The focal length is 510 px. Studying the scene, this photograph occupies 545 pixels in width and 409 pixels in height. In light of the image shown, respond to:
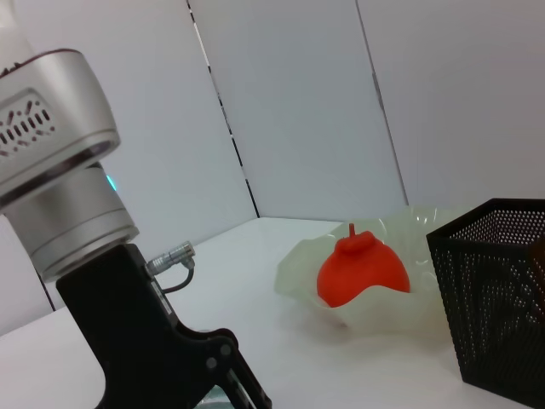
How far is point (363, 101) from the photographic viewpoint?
2.254 feet

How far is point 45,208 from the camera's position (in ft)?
0.909

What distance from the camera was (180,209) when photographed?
961 millimetres

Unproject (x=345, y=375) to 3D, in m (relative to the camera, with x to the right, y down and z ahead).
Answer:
(0.053, 0.135, 0.412)

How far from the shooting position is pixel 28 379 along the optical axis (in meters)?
0.601

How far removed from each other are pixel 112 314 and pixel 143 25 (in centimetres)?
74.3

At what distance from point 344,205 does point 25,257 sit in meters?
0.519

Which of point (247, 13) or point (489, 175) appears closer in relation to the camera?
point (489, 175)

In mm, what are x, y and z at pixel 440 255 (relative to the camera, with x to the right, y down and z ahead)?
(105, 32, 335)

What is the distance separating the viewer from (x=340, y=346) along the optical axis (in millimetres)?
459

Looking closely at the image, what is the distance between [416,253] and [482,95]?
18.1 centimetres

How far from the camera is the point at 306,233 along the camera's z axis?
2.718 feet

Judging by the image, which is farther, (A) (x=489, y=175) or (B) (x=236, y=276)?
(B) (x=236, y=276)

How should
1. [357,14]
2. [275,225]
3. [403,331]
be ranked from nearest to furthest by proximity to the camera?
[403,331] → [357,14] → [275,225]

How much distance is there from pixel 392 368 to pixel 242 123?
64.2 centimetres

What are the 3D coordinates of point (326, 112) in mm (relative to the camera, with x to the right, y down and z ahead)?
(71, -137, 754)

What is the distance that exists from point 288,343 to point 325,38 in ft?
1.369

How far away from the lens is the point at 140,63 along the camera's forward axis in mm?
907

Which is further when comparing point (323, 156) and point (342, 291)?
point (323, 156)

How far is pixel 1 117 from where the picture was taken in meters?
0.255

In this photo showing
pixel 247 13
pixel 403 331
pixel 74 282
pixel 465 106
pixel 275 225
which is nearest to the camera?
pixel 74 282

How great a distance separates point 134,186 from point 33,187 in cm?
66.3

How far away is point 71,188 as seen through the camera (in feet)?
0.919
